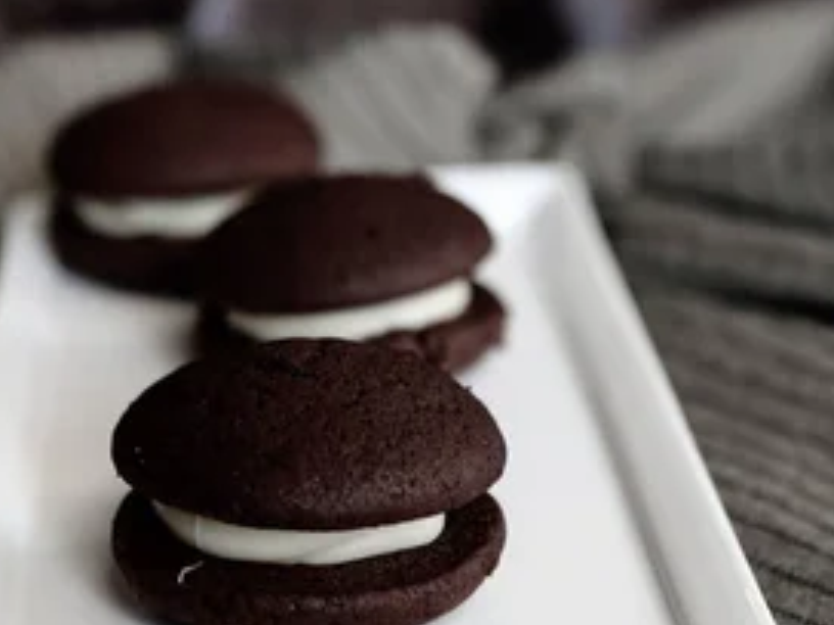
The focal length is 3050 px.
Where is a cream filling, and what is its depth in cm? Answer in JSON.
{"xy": [295, 540], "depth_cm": 52.8}
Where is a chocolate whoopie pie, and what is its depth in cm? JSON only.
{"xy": [308, 494], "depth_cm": 51.9}
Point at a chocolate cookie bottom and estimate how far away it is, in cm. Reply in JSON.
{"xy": [305, 586], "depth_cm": 52.2}
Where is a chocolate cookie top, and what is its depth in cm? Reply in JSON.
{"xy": [311, 439], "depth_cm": 52.6}
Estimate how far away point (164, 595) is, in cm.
53.1
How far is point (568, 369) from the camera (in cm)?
63.4
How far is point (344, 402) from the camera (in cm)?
53.5
